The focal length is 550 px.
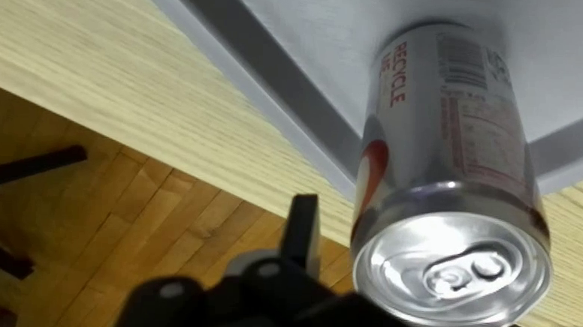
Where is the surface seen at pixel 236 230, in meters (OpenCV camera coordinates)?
(-0.134, 0.167, 1.404)

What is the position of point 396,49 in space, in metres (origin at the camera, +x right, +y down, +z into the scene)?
(0.040, -0.044, 0.204)

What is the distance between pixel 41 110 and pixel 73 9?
1093 mm

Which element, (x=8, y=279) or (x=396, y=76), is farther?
(x=8, y=279)

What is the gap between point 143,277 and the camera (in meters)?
1.588

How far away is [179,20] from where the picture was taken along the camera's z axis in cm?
21.3

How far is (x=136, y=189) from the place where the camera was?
4.464 ft

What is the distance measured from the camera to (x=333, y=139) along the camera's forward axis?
0.801 feet

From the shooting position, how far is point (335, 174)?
249mm

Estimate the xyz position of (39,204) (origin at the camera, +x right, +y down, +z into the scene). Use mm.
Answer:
(-611, 99, 1443)

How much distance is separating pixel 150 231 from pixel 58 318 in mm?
558

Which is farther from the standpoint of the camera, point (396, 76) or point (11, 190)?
point (11, 190)

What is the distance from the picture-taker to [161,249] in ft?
4.900

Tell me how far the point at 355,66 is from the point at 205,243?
4.181 ft

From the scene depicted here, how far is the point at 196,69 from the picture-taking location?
245mm

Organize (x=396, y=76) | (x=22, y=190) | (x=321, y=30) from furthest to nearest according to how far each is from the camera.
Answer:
1. (x=22, y=190)
2. (x=321, y=30)
3. (x=396, y=76)

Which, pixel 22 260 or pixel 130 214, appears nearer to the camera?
pixel 130 214

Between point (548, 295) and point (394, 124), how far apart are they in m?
0.206

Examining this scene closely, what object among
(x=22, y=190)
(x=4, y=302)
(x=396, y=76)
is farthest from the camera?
(x=4, y=302)

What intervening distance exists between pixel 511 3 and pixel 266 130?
12.2cm

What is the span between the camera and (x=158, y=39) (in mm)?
239

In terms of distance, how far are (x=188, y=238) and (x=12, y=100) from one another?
0.503m

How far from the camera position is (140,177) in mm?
1332
